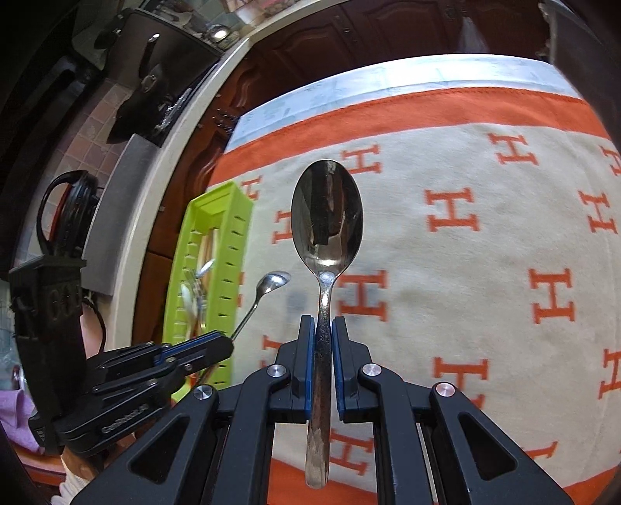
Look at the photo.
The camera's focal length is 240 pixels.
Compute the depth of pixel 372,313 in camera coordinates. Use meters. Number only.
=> 0.200
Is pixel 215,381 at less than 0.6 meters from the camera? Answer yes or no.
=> Yes
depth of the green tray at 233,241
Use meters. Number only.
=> 0.280
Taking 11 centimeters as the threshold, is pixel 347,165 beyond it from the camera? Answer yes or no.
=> Yes
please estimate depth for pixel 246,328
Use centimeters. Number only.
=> 26.5
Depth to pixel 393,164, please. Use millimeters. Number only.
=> 227
